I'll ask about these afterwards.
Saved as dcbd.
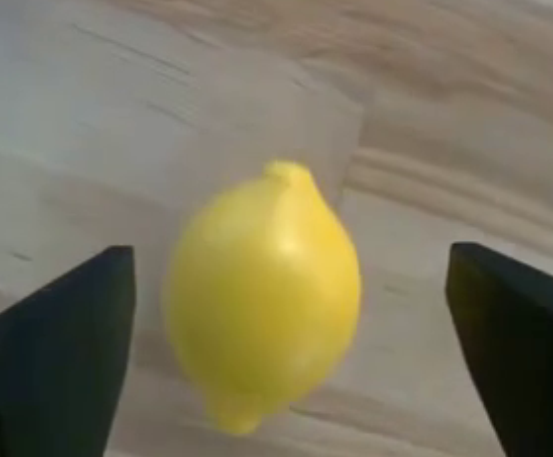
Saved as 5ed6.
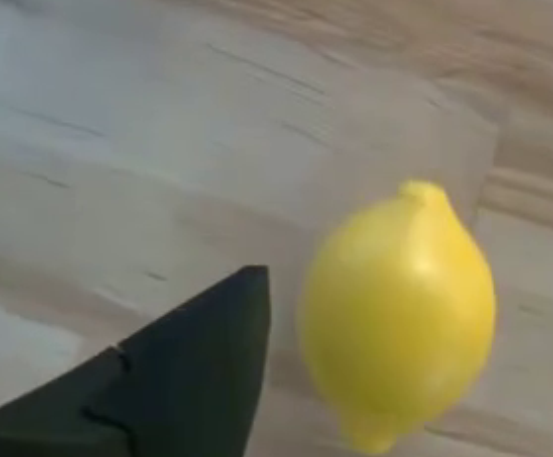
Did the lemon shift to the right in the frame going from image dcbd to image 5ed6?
Yes.

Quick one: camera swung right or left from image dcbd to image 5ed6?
Left.

